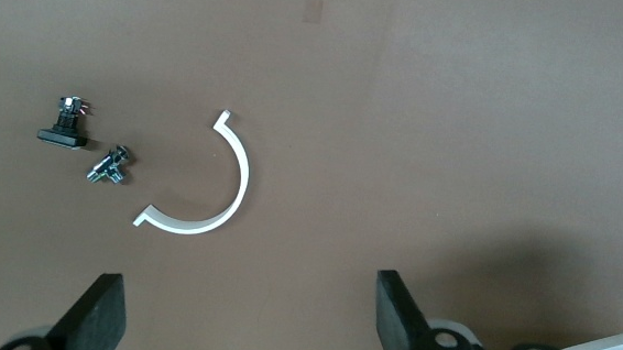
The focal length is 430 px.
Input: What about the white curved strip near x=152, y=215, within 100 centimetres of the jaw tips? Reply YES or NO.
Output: YES
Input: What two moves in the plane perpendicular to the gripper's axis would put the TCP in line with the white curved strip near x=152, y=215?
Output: left: 16.0 centimetres, then down: 9.9 centimetres
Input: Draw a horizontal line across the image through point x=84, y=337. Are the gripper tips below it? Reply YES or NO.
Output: NO
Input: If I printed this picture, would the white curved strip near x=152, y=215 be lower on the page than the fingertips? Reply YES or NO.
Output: NO
